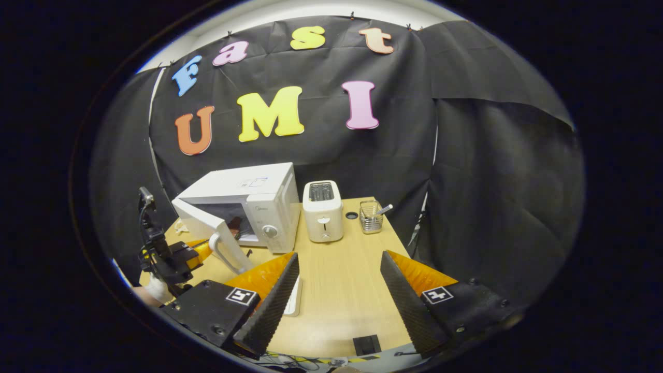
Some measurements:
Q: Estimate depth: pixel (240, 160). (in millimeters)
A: In this image, the depth of pixel (240, 160) is roughly 804 millimeters.
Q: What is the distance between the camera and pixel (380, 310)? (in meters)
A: From the lens, pixel (380, 310) is about 0.298 meters away.
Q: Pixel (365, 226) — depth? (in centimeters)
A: The distance between the lens and pixel (365, 226) is 56.9 centimeters.
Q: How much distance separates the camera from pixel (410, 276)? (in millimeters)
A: The depth of pixel (410, 276) is 91 millimeters.
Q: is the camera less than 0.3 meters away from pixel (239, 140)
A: No.
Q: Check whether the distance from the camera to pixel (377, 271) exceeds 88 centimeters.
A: No.
